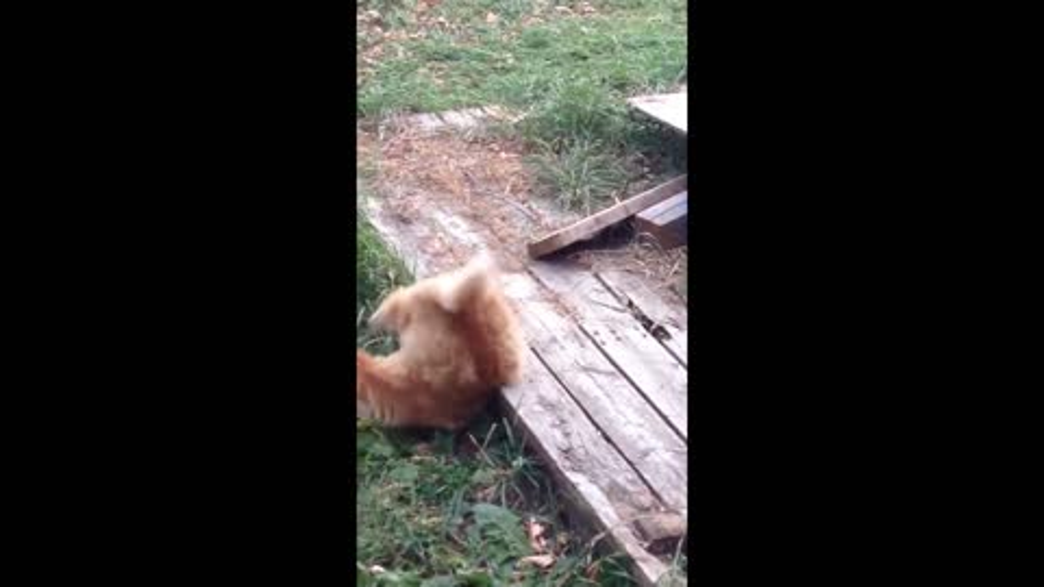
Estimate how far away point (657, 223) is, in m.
3.564
